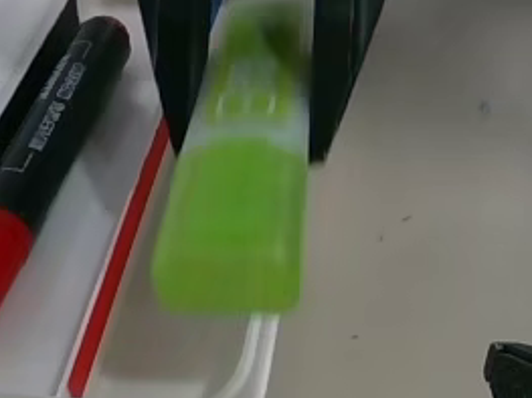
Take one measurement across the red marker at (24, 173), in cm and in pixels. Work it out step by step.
True span ≈ 1.6 cm
Edges: (3, 161), (56, 193)
Span in pixels = √((56 - 3)² + (193 - 161)²) = 62 px
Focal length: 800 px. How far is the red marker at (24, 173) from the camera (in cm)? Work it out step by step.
Distance = focal length · true span / span in pixels = 800 · 1.6 / 62 = 20.6 cm
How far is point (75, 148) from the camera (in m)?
0.222
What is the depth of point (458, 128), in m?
0.227
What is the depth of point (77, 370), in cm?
18.3
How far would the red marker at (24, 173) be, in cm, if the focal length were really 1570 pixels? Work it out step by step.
Distance = focal length · true span / span in pixels = 1570 · 1.6 / 62 = 40.5 cm
